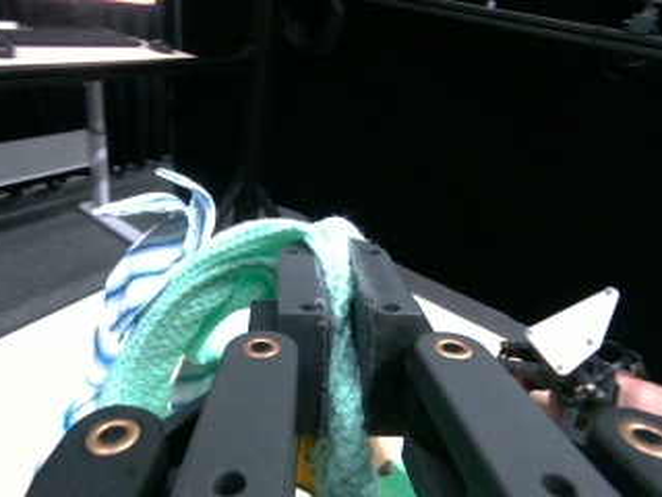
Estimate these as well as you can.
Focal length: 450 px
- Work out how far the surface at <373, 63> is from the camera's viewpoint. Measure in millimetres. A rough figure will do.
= 1360
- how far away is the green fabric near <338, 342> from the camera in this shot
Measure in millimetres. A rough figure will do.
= 89
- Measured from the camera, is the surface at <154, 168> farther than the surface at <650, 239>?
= Yes.
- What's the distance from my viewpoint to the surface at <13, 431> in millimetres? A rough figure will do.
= 352
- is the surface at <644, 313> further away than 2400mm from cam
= No.
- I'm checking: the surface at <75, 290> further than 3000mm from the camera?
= No.
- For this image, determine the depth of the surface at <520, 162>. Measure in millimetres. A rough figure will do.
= 1224
